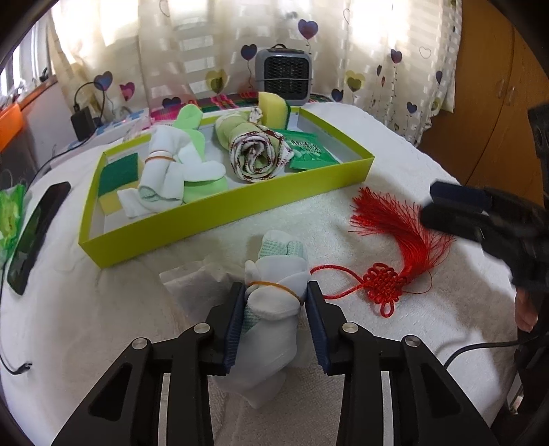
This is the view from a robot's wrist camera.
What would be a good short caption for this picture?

Robot gripper at a cluttered white table

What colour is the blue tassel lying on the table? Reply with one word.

Red

which of the yellow-green tray located at <240, 209> and the point located at <282, 81> does the camera see from farther away

The point located at <282, 81>.

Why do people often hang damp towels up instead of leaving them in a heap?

Spreading them out lets air reach the fabric, so they dry faster and are less likely to smell musty.

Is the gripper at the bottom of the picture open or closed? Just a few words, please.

Partly open, around a white bundle

